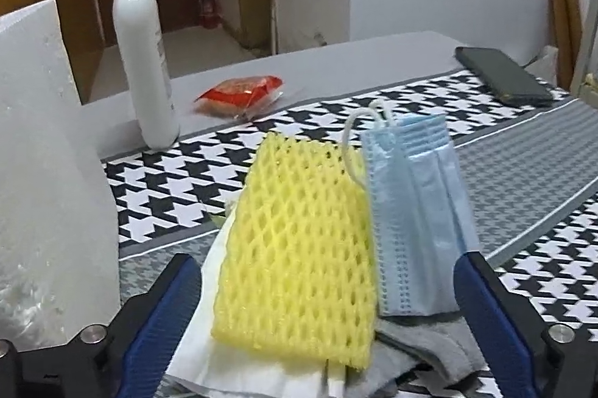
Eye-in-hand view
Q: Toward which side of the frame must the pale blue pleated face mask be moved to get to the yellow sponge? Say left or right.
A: left
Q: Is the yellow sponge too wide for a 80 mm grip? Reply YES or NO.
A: NO
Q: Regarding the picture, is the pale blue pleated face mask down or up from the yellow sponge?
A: up
